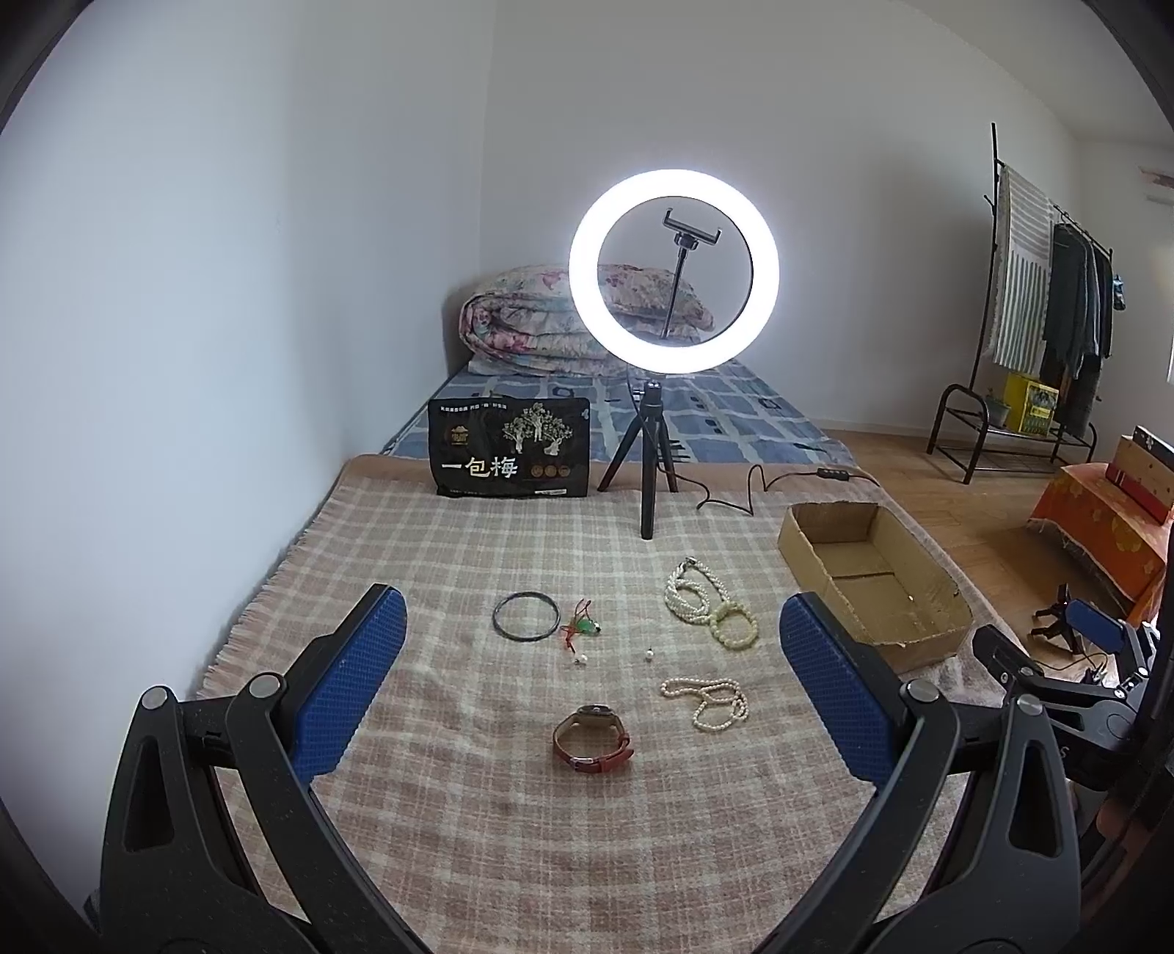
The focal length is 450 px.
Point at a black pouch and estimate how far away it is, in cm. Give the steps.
Position in the image: (511, 456)
Edges: (428, 446), (588, 446)
Apparent span = 588 − 428 = 160 px
Real span ≈ 23.5 cm
Distance from the camera = focal length × real span ÷ apparent span = 450 × 23.5 ÷ 160 = 66.1 cm
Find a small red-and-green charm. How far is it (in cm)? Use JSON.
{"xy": [579, 629], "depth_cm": 43.8}
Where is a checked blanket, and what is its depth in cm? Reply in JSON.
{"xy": [455, 828], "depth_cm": 23.7}
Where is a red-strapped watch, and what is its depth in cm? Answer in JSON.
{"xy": [592, 740], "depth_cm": 32.2}
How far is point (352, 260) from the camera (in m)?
0.64
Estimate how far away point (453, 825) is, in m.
0.24
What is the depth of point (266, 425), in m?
0.46
